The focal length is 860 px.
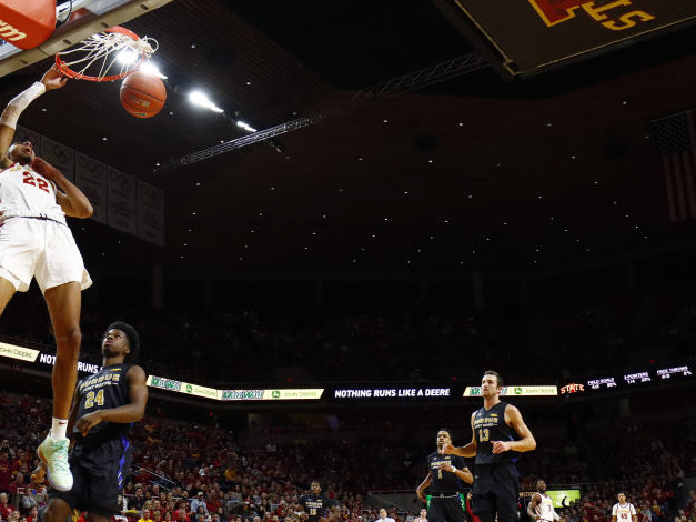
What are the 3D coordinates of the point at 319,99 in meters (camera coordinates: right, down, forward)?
(-0.66, -3.62, 19.47)

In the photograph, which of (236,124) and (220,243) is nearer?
(236,124)

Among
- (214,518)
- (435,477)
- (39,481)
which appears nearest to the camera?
(39,481)

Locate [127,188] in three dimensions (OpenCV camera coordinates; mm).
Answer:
(-5720, -1884, 22083)

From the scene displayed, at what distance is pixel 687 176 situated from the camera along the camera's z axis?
2056 cm

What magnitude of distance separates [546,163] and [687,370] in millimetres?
10064

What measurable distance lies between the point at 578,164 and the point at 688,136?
3.31 m

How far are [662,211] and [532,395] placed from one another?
7.86 m

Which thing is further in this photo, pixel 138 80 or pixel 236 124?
pixel 236 124

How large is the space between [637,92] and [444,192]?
6.40 metres

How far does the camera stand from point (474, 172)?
2364 cm

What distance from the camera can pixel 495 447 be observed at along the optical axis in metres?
7.01

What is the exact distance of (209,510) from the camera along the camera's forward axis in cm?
1959

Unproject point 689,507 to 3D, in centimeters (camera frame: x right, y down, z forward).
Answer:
(995, 718, 2551)

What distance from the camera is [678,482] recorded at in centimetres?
2674

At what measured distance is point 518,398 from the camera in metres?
31.4

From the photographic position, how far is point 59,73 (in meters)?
5.06

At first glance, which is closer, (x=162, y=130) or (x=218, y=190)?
(x=162, y=130)

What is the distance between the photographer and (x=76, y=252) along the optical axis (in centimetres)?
472

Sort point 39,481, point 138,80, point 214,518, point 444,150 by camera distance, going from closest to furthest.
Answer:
1. point 39,481
2. point 138,80
3. point 214,518
4. point 444,150

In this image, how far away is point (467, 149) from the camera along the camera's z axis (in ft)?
73.2

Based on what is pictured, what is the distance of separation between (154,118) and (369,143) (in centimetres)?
538

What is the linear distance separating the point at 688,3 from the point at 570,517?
1717cm
